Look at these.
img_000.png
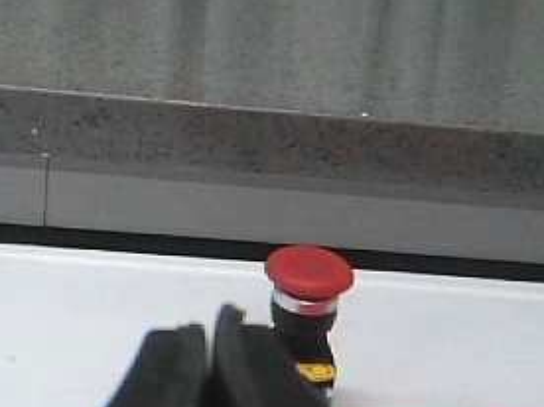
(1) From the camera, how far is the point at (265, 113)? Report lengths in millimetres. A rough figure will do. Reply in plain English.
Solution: Looking through the camera, the point at (265, 113) is about 540 millimeters away.
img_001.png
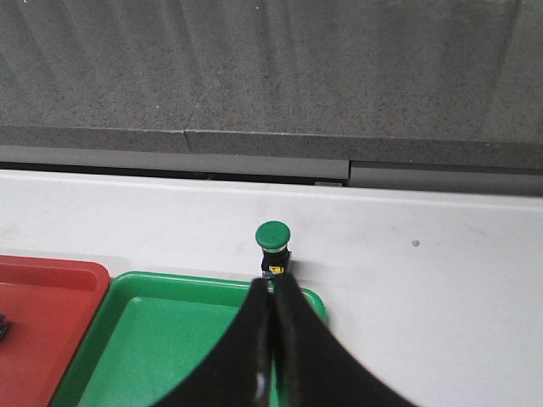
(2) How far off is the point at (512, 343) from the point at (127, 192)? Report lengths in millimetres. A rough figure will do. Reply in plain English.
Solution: Measured in 3D, the distance from the point at (127, 192) to the point at (512, 343) is 528 millimeters.
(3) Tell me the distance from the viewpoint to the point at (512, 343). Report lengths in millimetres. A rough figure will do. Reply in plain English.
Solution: The distance from the camera to the point at (512, 343) is 420 millimeters.
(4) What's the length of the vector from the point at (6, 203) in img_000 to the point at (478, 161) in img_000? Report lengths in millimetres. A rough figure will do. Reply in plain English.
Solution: The estimated distance from the point at (478, 161) in img_000 to the point at (6, 203) in img_000 is 275 millimeters.
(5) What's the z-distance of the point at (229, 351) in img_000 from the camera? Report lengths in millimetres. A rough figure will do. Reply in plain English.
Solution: Looking through the camera, the point at (229, 351) in img_000 is about 110 millimeters away.
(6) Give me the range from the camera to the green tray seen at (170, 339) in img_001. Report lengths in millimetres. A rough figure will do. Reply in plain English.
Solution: The distance between the lens and the green tray seen at (170, 339) in img_001 is 455 millimeters.
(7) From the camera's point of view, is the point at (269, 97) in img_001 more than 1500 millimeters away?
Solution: no
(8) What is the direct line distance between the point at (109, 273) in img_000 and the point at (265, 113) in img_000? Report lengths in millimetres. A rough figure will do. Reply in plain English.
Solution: distance from the point at (109, 273) in img_000 to the point at (265, 113) in img_000 is roughly 127 millimeters
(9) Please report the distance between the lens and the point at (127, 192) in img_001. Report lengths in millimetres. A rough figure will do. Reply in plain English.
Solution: Measured from the camera, the point at (127, 192) in img_001 is 636 millimeters away.
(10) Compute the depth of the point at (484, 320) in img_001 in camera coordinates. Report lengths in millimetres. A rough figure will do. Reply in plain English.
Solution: The point at (484, 320) in img_001 lies at roughly 440 millimeters from the camera.
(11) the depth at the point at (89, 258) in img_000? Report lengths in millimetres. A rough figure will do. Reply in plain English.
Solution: Looking through the camera, the point at (89, 258) in img_000 is about 559 millimeters away.
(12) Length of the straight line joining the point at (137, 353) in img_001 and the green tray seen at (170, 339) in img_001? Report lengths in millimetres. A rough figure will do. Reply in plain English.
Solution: The straight-line distance between the point at (137, 353) in img_001 and the green tray seen at (170, 339) in img_001 is 37 millimeters.
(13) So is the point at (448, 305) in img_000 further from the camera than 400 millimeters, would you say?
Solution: yes
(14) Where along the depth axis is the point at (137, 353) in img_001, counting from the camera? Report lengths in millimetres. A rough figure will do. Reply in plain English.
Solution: The camera is separated from the point at (137, 353) in img_001 by 447 millimeters.
